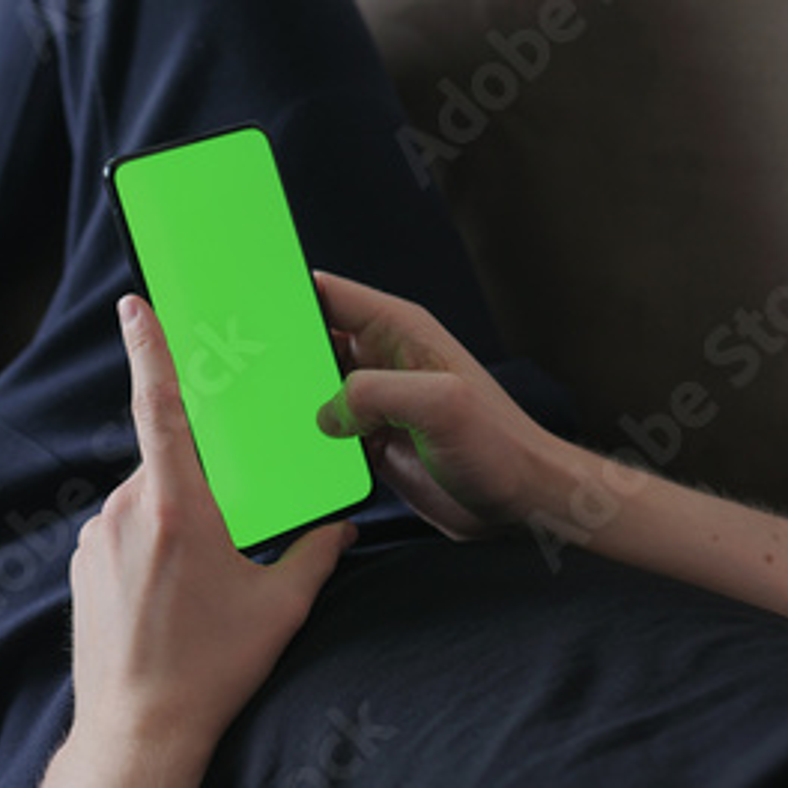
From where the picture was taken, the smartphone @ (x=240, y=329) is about 32 in away.
